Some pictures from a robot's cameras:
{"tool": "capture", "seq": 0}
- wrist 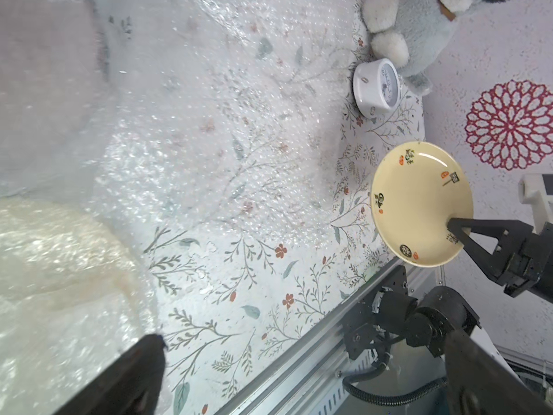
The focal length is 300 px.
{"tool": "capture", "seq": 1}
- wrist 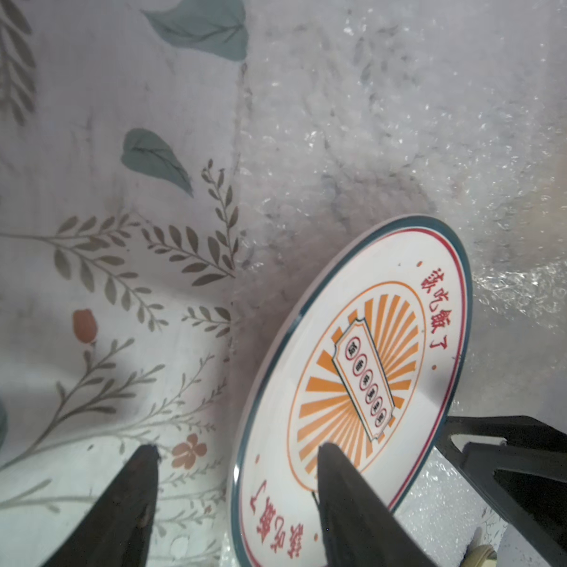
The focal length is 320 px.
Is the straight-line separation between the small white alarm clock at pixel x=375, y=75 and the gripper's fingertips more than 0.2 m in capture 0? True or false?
true

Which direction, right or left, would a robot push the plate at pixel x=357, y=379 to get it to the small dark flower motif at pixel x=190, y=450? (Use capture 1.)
left

